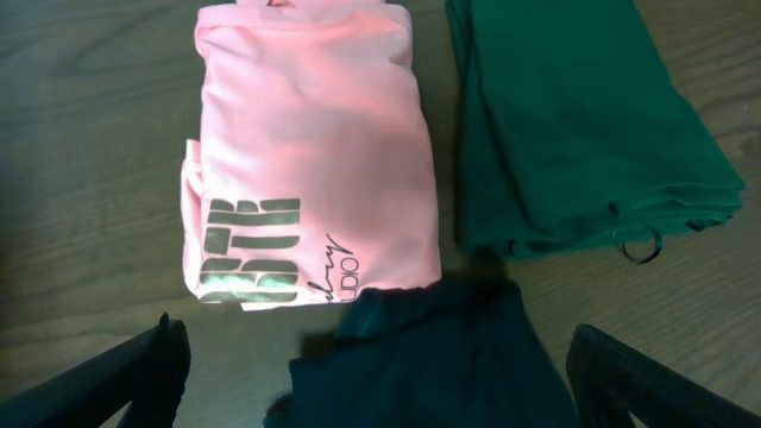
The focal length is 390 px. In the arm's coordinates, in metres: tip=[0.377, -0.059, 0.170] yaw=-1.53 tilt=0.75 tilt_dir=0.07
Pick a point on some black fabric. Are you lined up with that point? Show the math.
Black fabric: at (436, 362)
Spot straight below the gripper: (385, 345)
Error right in the image ≈ 0.033 m
Error up in the image ≈ -0.009 m
Image right, in the arm's axes = (cos(yaw), sin(yaw)) = (cos(-1.53), sin(-1.53)) = (0.041, -0.999)
Image up, in the arm's axes = (-sin(yaw), cos(yaw)) = (0.999, 0.041)
Move = error right × image right + error up × image up = 0.033 × (0.041, -0.999) + (-0.009) × (0.999, 0.041) = (-0.008, -0.033) m
Target = tip + move = (0.377, -0.059) + (-0.008, -0.033) = (0.369, -0.092) m
Distance to move = √((-0.008)² + (-0.033)²) = 0.034 m
Lined up (within 0.02 m)? 0.034 ≥ 0.02, so no
